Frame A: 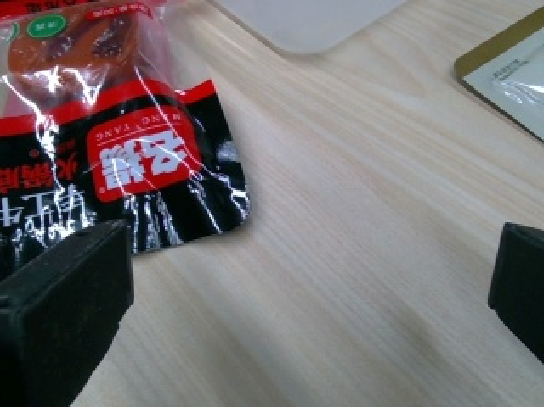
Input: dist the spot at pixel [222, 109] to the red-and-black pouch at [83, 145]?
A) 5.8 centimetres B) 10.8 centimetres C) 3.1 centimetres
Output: A
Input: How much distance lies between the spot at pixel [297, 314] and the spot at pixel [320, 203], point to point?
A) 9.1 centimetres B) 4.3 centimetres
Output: B
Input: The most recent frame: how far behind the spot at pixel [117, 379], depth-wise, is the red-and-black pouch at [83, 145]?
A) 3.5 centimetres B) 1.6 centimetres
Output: A
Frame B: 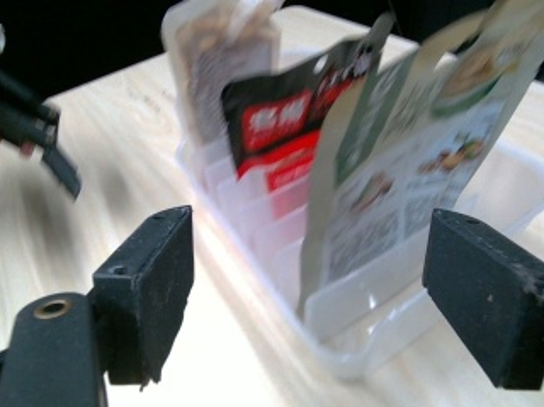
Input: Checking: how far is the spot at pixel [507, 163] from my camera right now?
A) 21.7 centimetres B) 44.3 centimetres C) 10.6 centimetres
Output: A
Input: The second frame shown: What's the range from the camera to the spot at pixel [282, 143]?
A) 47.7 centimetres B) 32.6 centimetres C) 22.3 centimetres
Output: C
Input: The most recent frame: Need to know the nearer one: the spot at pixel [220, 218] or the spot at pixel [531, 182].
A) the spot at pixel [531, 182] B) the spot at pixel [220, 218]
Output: A
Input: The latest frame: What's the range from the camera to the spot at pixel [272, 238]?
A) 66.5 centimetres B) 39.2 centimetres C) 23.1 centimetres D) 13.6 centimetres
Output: C
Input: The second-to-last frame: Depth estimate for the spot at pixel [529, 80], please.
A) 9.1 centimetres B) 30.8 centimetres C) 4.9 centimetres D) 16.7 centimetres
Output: D
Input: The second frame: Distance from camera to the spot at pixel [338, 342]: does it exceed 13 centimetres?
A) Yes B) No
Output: A
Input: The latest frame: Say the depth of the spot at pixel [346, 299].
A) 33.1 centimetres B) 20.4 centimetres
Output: B
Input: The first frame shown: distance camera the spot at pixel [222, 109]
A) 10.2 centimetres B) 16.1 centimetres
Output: B
